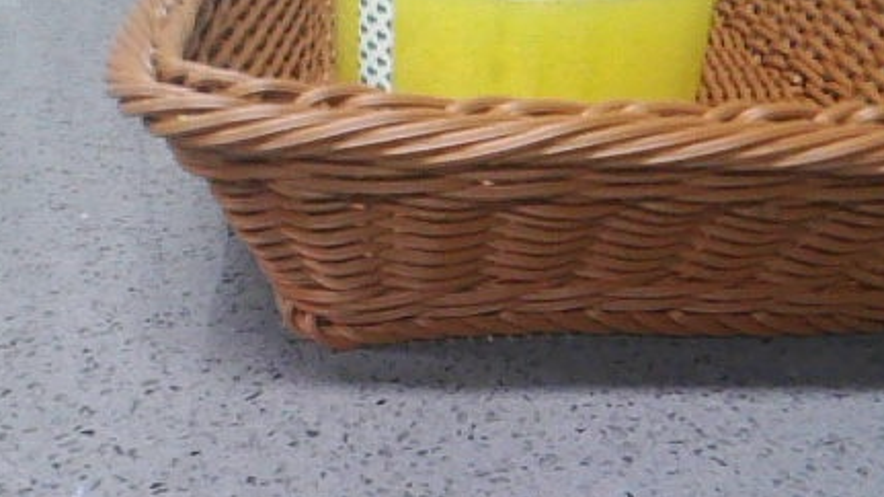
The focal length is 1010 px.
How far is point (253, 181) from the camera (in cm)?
19.1
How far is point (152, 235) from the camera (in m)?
0.28
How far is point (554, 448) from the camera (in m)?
0.21
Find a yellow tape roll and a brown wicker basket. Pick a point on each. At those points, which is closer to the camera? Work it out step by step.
Yellow tape roll: pixel (569, 9), depth ≈ 24.9 cm
Brown wicker basket: pixel (866, 167), depth ≈ 18.3 cm
Compare the depths: 18.3 < 24.9
Answer: brown wicker basket
